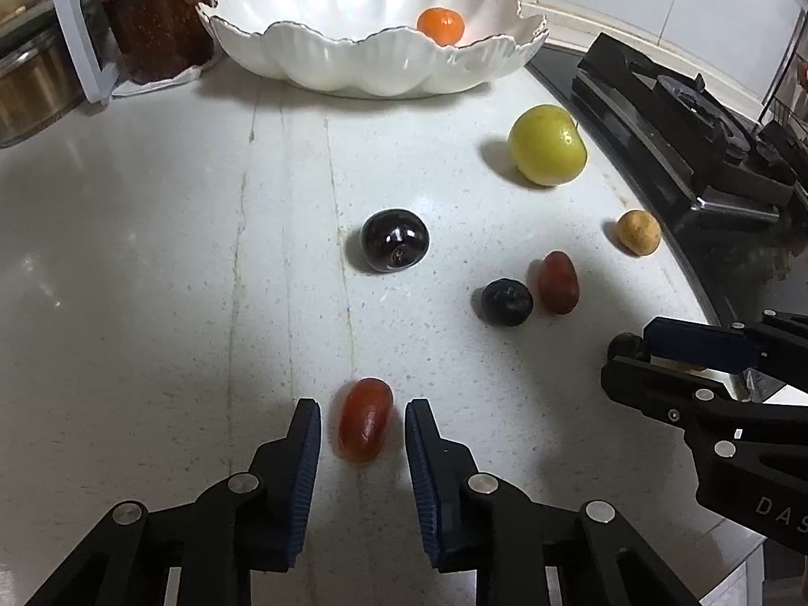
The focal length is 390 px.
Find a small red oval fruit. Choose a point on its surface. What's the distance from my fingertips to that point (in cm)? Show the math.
Where the fingertips would meet: at (360, 412), depth ≈ 13.1 cm
Small red oval fruit: at (365, 427), depth ≈ 12.5 cm
Forward = object depth − fingertip depth = 12.5 − 13.1 = -0.6 cm
Right of the fingertips ≈ 0.1 cm
Down from the fingertips ≈ 0.4 cm
Distance = √(forward² + right² + down²) = √((-0.6)² + 0.1² + 0.4²) = 0.7 cm
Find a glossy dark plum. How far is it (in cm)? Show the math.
Pixel: (394, 242)
Edges: (362, 248), (428, 232)
Apparent span = √((428 − 362)² + (248 − 232)²) = 68 px
Actual span ≈ 2.9 cm
Distance = focal length × actual span ÷ apparent span = 390 × 2.9 ÷ 68 = 16.6 cm
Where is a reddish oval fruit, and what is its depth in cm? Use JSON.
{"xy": [558, 282], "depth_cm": 15.8}
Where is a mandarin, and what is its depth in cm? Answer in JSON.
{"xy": [440, 25], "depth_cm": 28.4}
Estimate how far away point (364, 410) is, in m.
0.13
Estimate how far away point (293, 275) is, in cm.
17.1
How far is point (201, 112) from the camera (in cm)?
24.8
